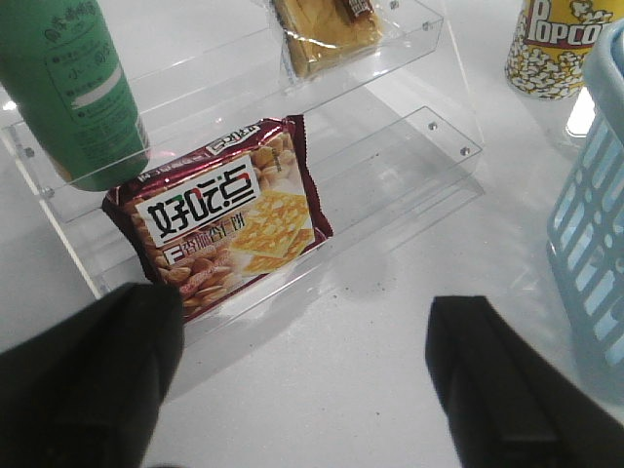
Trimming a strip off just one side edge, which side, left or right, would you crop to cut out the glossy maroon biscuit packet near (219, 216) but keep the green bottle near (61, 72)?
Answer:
Right
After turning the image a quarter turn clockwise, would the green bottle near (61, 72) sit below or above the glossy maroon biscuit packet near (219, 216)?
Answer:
Above
